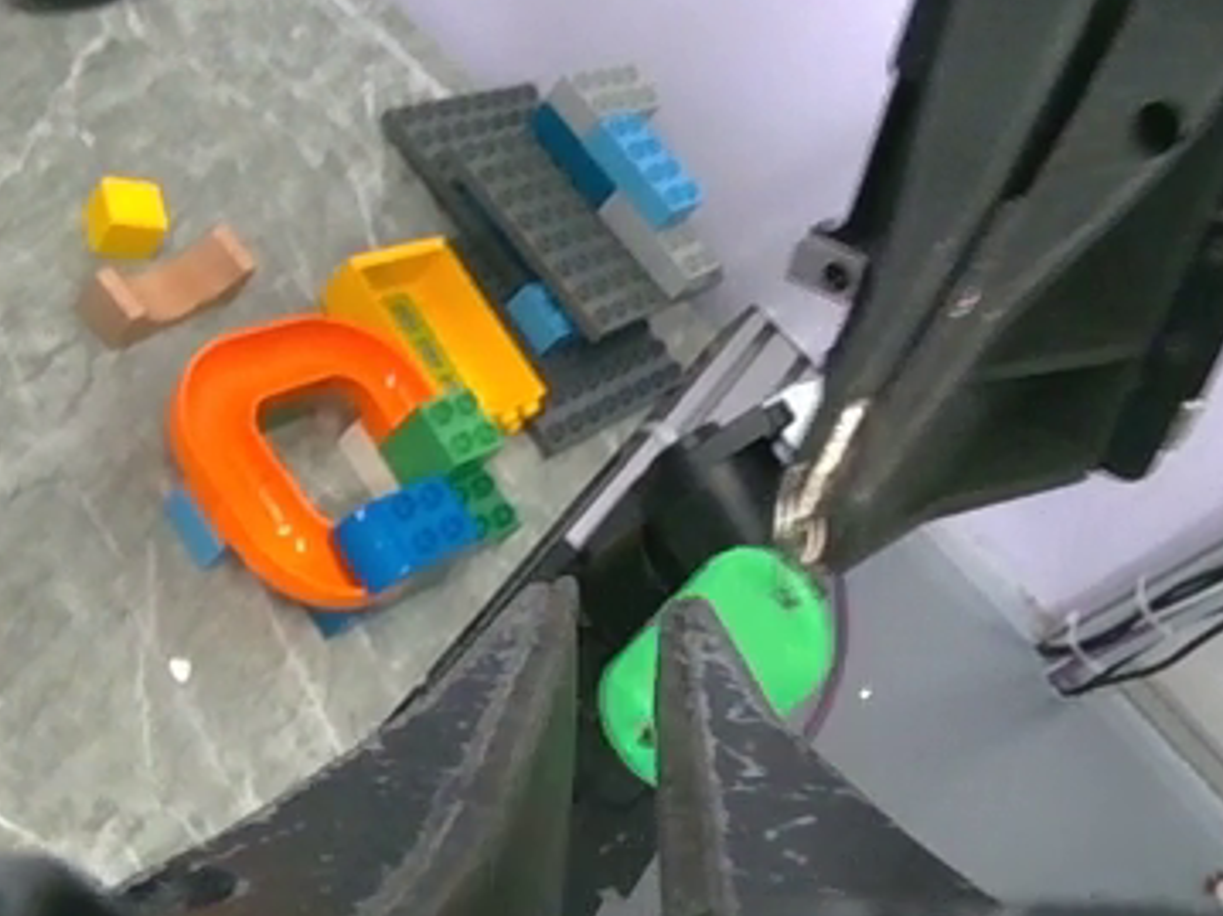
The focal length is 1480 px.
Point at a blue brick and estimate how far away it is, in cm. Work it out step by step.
Location: (556, 137)
Edges: (536, 109), (606, 197)
Span in pixels = sqrt((606 - 536)**2 + (197 - 109)**2) = 112 px
Real span ~ 6.3 cm
Distance = focal length * real span / span in pixels = 1480 * 6.3 / 112 = 83.2 cm
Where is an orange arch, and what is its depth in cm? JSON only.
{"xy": [294, 359], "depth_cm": 62.8}
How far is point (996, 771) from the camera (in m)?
0.850
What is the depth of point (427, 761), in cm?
9.7
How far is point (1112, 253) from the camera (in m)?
0.237
